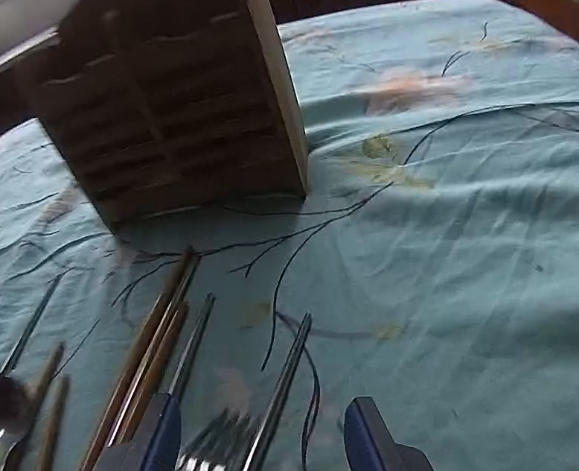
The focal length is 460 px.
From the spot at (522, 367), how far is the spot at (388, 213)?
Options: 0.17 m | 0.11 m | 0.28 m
0.11 m

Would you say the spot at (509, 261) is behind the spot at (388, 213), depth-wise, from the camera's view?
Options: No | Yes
No

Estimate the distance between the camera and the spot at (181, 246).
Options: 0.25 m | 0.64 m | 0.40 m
0.25 m

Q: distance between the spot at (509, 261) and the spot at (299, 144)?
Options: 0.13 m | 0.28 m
0.13 m

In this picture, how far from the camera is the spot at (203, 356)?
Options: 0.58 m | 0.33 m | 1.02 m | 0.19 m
0.19 m

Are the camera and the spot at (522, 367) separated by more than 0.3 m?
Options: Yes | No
No

